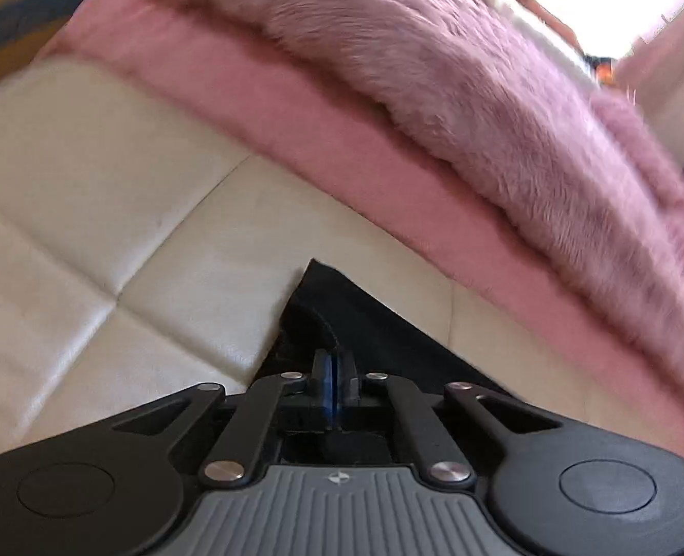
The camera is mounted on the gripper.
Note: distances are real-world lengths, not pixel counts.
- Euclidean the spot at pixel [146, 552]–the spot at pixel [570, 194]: 41.8 cm.
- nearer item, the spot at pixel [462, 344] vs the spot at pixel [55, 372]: The spot at pixel [55, 372].
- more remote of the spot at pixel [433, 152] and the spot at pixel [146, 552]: The spot at pixel [433, 152].
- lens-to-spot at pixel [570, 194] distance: 33.6 cm.
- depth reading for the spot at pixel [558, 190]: 33.6 cm.
